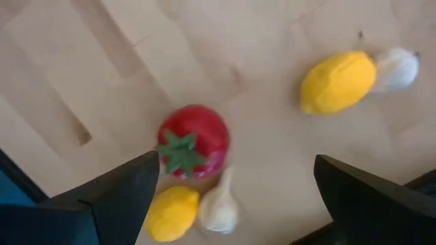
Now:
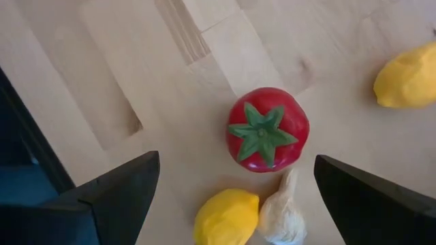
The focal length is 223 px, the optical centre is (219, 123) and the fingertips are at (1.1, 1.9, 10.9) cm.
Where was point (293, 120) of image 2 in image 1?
[209, 139]
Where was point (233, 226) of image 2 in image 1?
[171, 221]
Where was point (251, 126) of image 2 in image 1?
[173, 147]
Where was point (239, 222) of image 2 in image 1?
[177, 217]
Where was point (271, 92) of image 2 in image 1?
[193, 113]
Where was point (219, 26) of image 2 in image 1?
[150, 37]
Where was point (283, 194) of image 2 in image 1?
[217, 191]
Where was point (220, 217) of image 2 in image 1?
[161, 214]
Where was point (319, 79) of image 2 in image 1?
[250, 85]
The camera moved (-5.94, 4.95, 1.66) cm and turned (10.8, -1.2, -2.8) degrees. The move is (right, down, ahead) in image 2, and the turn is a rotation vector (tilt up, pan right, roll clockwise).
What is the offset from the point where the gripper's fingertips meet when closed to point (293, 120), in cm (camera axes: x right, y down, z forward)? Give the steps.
Match in image 1: (209, 139)
Lens distortion: small
Without the rotation = (209, 139) rotated by (-10.8, 1.2, 2.8) degrees = (212, 182)
Parallax in x = 212 - 293 = -81 px
Pixels from centre = 212 - 219 = -7 px
Depth = (focal length * move right - pixels from centre * move ahead) / parallax = (223 * (-5.94) - (-7) * 1.66) / (-81) = (-1324.62 - (-11.62)) / (-81) = -1313 / (-81) = 16.2 cm
Right of the camera = (x - centre x) * depth / focal length = (293 - 219) * 16.2 / 223 = 5.4 cm
Down from the camera = (y - centre y) * depth / focal length = (120 - 123) * 16.2 / 223 = -0.2 cm
Offset = (right, down, depth) - fingertips = (5.4, -0.2, 16.2) - (1.1, 1.9, 10.9) = (4.3, -2.1, 5.3) cm
Between the fingers? no
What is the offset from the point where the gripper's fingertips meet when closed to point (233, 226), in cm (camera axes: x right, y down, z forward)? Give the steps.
Match in image 1: (171, 221)
Lens distortion: small
Without the rotation = (171, 221) rotated by (-10.8, 1.2, 2.8) degrees = (165, 273)
Parallax in x = 165 - 233 = -68 px
Pixels from centre = 165 - 219 = -54 px
Depth = (focal length * move right - pixels from centre * move ahead) / parallax = (223 * (-5.94) - (-54) * 1.66) / (-68) = (-1324.62 - (-89.64)) / (-68) = -1234.98 / (-68) = 18.2 cm
Right of the camera = (x - centre x) * depth / focal length = (233 - 219) * 18.2 / 223 = 1.1 cm
Down from the camera = (y - centre y) * depth / focal length = (226 - 123) * 18.2 / 223 = 8.4 cm
Offset = (right, down, depth) - fingertips = (1.1, 8.4, 18.2) - (1.1, 1.9, 10.9) = (0.0, 6.5, 7.3) cm
Between the fingers? no
